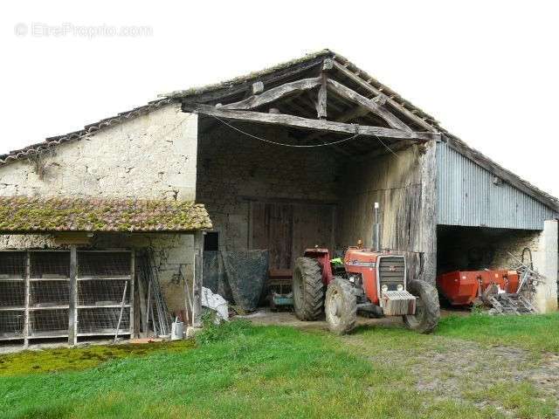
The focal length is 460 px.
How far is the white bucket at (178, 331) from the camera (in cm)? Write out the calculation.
Edges: (177, 321), (177, 340)
Physical size ≈ 31.0 cm
Apparent size = 340 - 321 = 19 px
Depth = focal length × physical size / apparent size = 460 × 31.0 / 19 = 750.5 cm
